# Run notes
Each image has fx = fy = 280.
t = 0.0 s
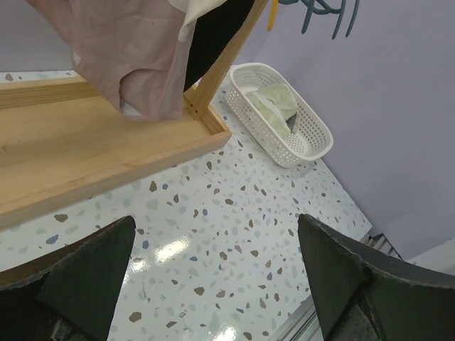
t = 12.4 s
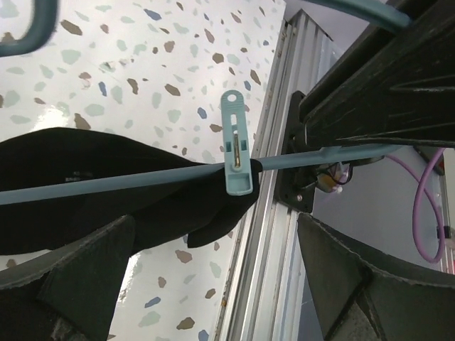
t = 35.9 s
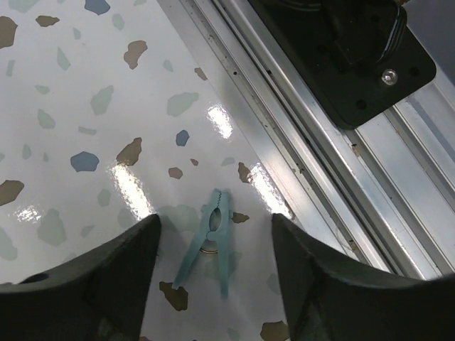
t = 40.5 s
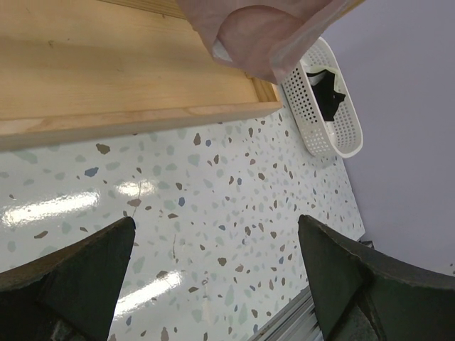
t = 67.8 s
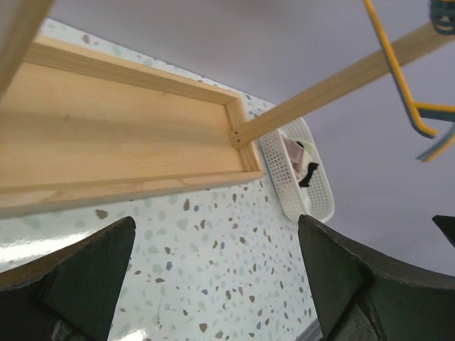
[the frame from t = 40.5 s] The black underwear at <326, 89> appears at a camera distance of 0.770 metres.
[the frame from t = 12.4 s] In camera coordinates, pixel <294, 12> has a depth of 0.545 metres.
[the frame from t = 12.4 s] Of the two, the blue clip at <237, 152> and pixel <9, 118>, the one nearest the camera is the blue clip at <237, 152>.
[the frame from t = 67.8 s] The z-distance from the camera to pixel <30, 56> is 0.390 metres.
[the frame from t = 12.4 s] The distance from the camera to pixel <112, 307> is 0.118 metres.
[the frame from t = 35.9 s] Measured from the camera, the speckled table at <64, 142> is 0.158 metres away.
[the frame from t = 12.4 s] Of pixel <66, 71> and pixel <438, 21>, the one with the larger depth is pixel <66, 71>.
